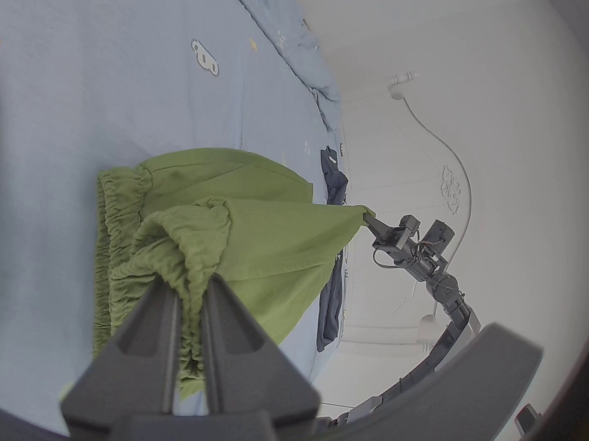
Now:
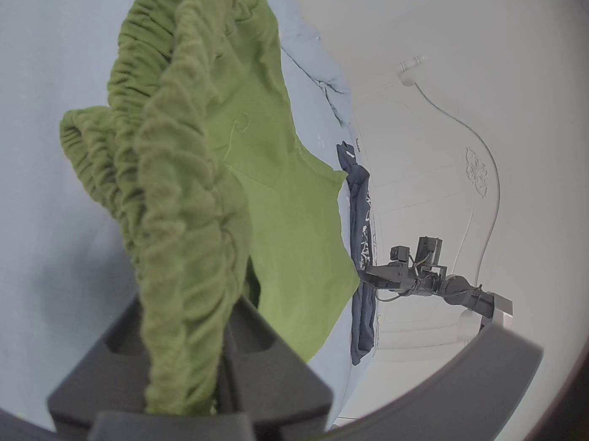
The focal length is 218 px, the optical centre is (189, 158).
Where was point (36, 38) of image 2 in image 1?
[80, 61]
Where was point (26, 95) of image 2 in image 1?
[77, 119]
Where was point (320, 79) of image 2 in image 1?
[313, 86]
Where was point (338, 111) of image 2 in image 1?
[326, 117]
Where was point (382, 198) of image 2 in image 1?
[358, 202]
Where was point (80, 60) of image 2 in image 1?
[119, 84]
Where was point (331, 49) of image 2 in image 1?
[328, 52]
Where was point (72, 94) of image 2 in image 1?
[114, 117]
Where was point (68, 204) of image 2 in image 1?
hidden
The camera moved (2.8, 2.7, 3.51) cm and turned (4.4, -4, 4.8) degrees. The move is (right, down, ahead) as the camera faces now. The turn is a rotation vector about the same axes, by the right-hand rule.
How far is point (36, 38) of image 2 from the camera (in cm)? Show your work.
Same point in image 1: (80, 61)
Lens distortion: too large to triangulate
Depth ≈ 11.4 cm
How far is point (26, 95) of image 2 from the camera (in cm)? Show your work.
Same point in image 1: (77, 119)
Lens distortion: too large to triangulate
Depth ≈ 10.5 cm
